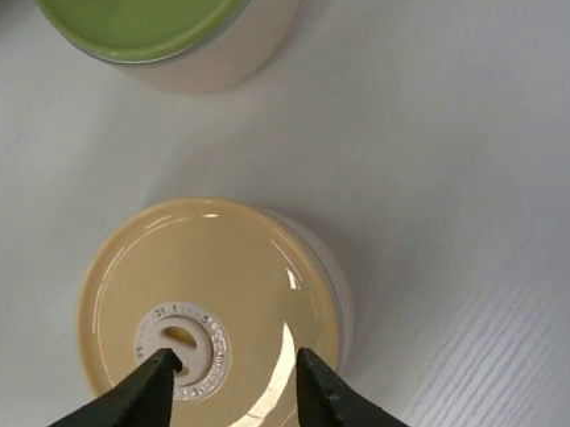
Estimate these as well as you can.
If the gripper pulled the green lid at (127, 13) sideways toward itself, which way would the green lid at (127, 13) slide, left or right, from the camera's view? right
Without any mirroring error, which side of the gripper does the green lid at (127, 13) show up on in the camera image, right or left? left
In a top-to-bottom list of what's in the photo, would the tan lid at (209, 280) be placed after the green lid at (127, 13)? yes
